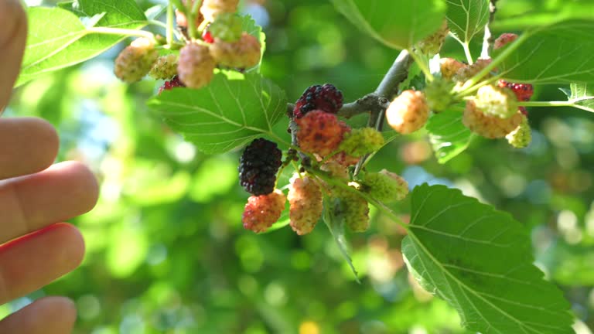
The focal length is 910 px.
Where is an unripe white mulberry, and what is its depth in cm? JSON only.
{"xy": [304, 204], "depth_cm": 30.9}
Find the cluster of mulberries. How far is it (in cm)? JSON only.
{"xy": [479, 107], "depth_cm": 27.6}
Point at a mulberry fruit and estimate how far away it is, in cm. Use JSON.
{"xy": [489, 122], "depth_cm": 28.0}
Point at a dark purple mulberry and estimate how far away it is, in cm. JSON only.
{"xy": [260, 167], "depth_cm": 30.6}
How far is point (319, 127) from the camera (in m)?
0.289
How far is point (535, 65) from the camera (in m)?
0.285
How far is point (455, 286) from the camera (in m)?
0.304
